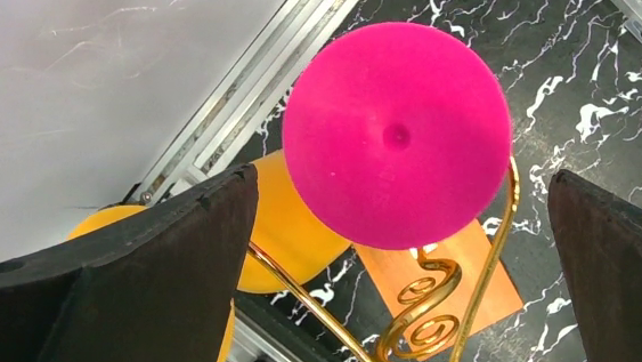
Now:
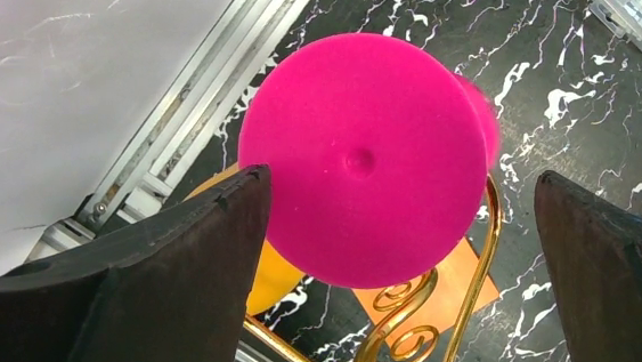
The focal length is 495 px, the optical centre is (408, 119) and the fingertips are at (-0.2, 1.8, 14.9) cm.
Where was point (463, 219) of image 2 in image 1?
[484, 196]
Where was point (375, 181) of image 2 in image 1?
[409, 155]
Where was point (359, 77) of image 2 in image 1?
[396, 60]
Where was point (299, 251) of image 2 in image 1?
[334, 217]
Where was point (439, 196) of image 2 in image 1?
[465, 174]
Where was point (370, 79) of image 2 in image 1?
[406, 62]
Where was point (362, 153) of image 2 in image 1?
[398, 128]
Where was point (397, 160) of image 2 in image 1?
[429, 137]
